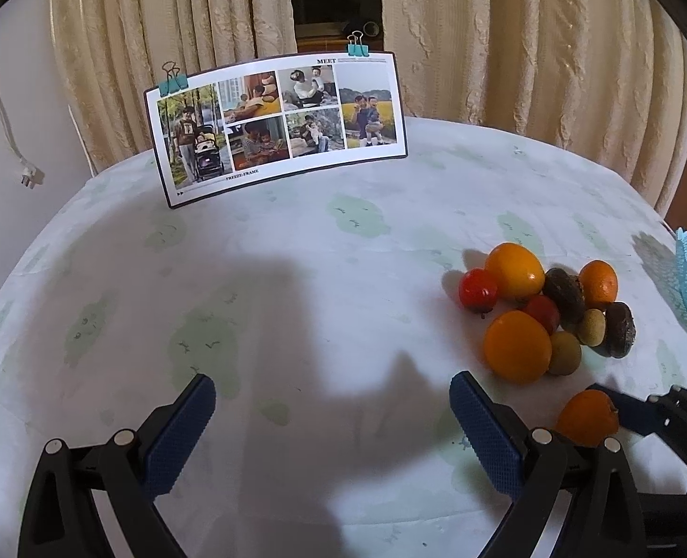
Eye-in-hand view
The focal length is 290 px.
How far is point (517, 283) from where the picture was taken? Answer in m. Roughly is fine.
0.16
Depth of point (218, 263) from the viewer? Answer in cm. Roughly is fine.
21
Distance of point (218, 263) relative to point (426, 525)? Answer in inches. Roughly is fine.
8
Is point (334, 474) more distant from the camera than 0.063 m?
Yes.
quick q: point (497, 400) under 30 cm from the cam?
Yes.
